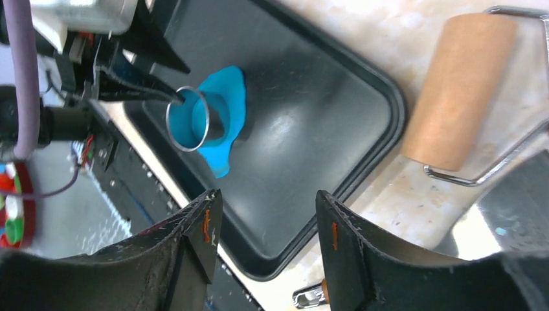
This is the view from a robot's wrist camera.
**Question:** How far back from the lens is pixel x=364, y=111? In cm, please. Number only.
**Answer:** 24.1

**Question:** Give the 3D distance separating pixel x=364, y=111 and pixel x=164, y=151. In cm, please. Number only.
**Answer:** 27.1

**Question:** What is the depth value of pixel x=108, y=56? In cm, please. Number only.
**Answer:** 18.7

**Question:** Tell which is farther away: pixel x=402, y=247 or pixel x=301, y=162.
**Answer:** pixel x=301, y=162

